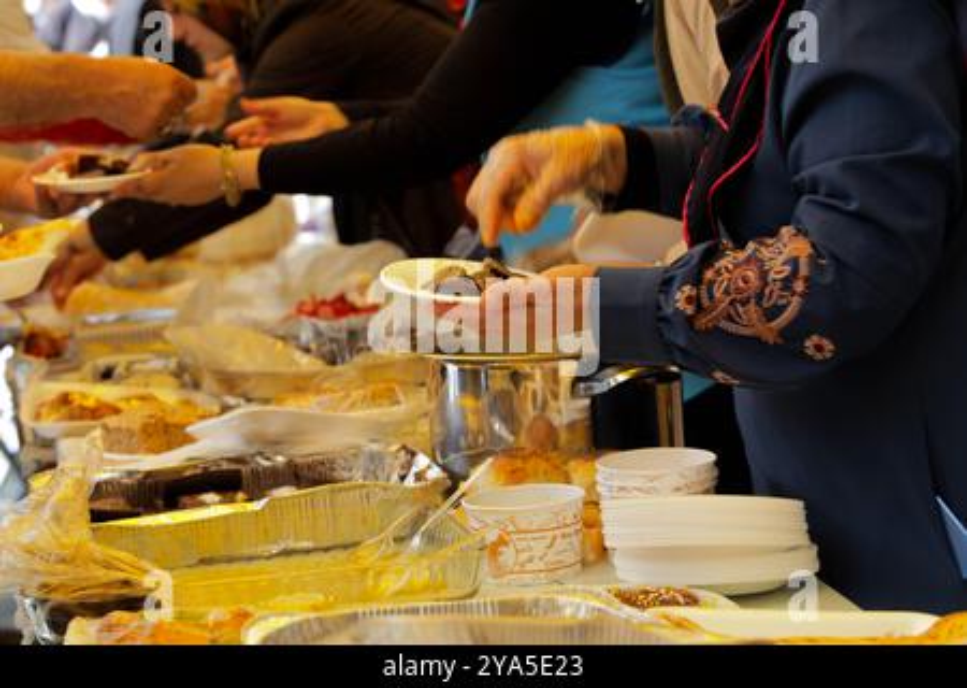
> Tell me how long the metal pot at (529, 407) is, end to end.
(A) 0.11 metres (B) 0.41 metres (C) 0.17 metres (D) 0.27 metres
(D)
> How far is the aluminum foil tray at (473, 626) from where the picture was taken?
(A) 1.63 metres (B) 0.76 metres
(A)
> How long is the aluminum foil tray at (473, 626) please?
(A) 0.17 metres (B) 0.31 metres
(B)
